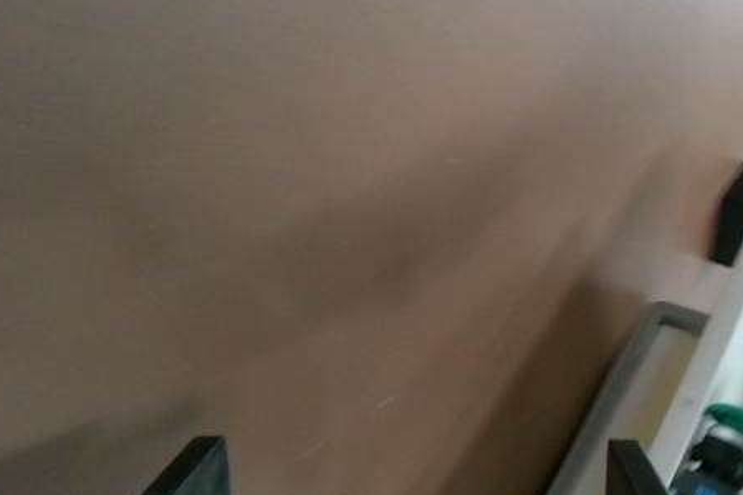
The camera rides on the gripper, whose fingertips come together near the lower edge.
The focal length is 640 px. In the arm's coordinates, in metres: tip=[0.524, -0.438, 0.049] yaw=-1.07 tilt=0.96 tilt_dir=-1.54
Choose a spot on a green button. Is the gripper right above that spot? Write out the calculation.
Green button: pixel (730, 416)
Spot straight below the gripper: (275, 384)
Error right in the image ~ 0.221 m
Error up in the image ~ -0.128 m
Image right, in the arm's axes = (cos(yaw), sin(yaw)) = (cos(-1.07), sin(-1.07)) = (0.480, -0.877)
Image up, in the arm's axes = (-sin(yaw), cos(yaw)) = (0.877, 0.480)
Move = error right * image right + error up * image up = 0.221 * (0.480, -0.877) + (-0.128) * (0.877, 0.480) = (-0.006, -0.255) m
New position = tip + move = (0.524, -0.438) + (-0.006, -0.255) = (0.518, -0.693) m
Length of the move = sqrt((-0.006)**2 + (-0.255)**2) = 0.255 m
Lined up (within 0.02 m)? 0.255 >= 0.02, so no
